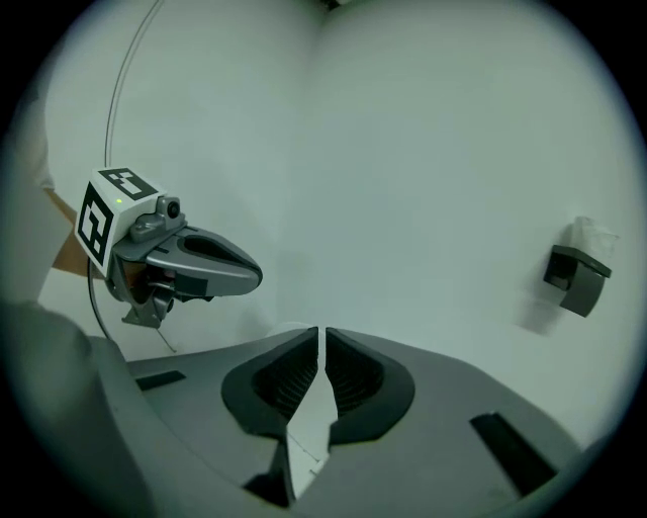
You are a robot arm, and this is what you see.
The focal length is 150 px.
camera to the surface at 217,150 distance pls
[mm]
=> ~423 mm
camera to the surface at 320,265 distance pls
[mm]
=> ~637 mm
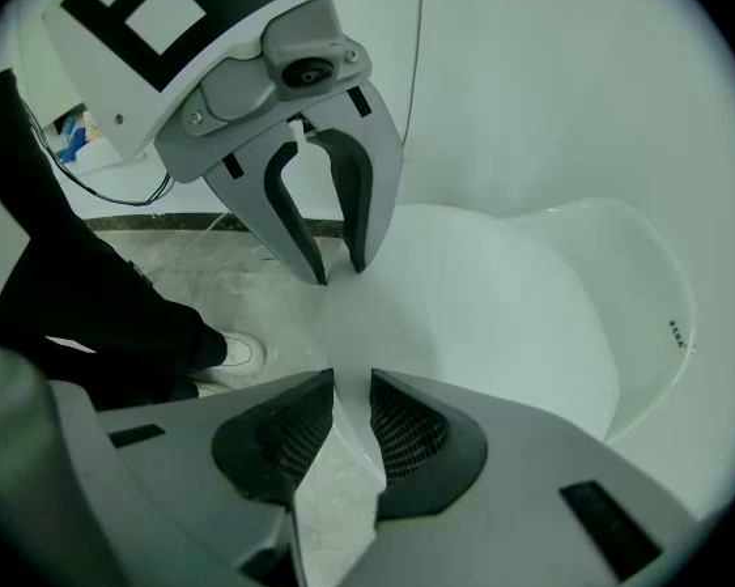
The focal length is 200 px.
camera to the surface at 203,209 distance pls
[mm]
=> ~524 mm
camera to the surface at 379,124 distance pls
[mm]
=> ~77 mm
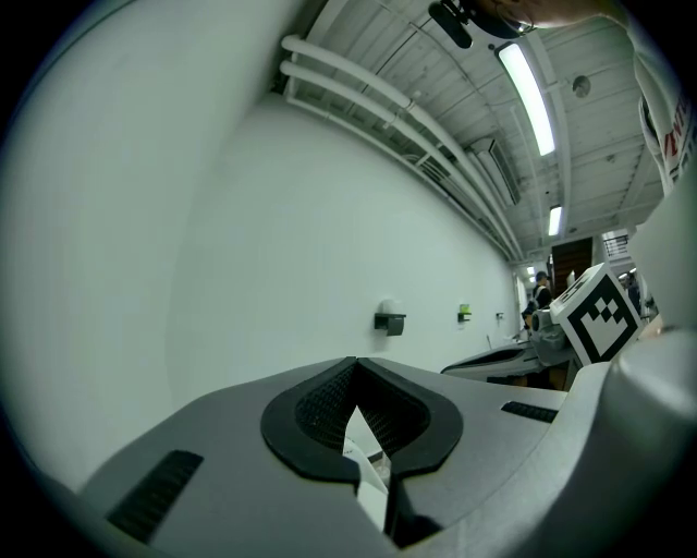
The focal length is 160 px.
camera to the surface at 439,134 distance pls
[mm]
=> ~985 mm
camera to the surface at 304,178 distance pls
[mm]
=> ~840 mm
